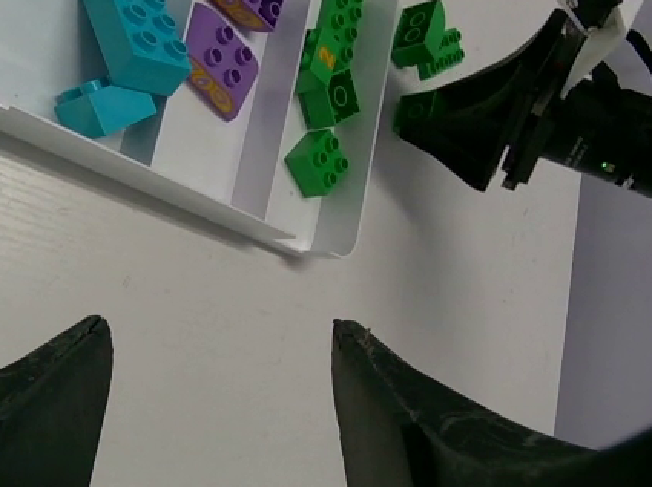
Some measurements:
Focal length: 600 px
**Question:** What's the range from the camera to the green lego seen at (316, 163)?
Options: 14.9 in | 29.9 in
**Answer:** 14.9 in

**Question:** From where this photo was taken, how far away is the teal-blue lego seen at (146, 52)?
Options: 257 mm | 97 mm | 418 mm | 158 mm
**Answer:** 257 mm

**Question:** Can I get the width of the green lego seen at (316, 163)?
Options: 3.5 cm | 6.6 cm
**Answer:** 3.5 cm

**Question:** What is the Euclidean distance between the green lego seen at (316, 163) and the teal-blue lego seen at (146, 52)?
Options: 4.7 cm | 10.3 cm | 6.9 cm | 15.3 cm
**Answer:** 15.3 cm

